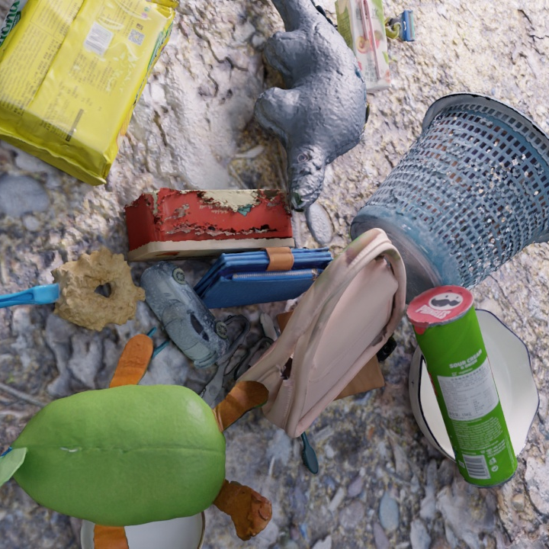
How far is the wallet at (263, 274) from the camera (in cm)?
75.2
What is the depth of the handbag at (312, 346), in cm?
67.9
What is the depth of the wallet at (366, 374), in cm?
81.0
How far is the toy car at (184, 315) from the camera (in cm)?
72.5
